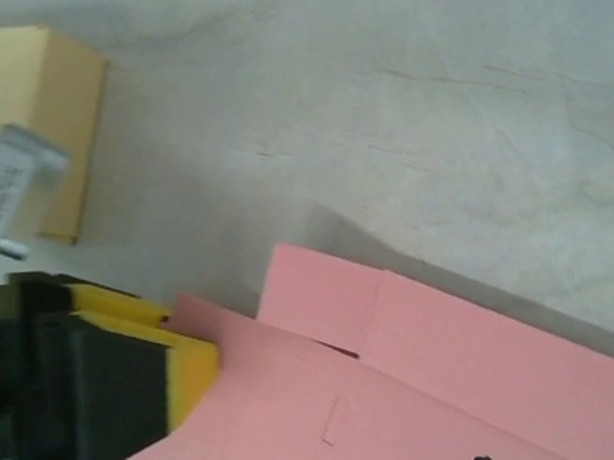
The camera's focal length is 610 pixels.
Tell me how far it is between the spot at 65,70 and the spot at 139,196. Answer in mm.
approximately 77 mm

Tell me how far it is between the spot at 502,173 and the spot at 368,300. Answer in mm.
approximately 71 mm

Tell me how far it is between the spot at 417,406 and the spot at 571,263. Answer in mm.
approximately 79 mm

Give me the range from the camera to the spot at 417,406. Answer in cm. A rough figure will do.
approximately 23 cm

